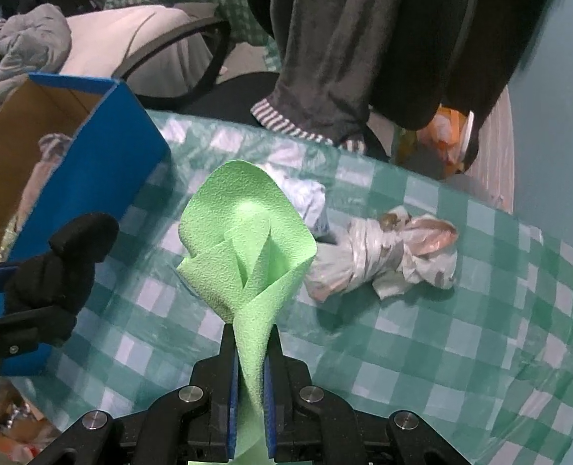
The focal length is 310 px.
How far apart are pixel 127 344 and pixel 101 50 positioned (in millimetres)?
1094

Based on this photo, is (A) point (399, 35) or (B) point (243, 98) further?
(B) point (243, 98)

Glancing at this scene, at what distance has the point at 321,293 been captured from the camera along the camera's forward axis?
0.705 feet

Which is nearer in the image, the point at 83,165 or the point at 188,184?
the point at 83,165

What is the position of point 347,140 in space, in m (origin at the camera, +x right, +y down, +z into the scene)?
(0.113, -0.167, 0.539)

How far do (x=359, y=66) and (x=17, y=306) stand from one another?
0.540m

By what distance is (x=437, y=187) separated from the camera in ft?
0.931

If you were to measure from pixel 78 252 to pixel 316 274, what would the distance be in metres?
0.151

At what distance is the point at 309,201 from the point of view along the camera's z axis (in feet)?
0.748

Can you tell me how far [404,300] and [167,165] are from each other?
0.272m

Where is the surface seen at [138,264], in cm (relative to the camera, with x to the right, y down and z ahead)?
(-14.3, 3.0, 27.5)

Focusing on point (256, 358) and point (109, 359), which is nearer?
point (256, 358)

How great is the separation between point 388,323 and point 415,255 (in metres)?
0.061

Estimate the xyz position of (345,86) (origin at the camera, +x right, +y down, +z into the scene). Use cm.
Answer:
(11.1, -26.0, 50.3)

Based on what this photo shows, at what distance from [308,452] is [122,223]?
11.72 inches

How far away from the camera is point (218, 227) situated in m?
0.120

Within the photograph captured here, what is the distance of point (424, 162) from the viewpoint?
1.250ft

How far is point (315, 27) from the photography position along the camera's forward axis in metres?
0.465

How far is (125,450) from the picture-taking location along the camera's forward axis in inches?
2.13

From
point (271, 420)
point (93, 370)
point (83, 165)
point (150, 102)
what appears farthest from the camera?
point (150, 102)

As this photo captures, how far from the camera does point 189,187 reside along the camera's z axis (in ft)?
0.985

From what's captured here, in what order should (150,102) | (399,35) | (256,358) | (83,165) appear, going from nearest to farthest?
(256,358)
(83,165)
(399,35)
(150,102)

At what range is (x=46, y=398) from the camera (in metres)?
0.224
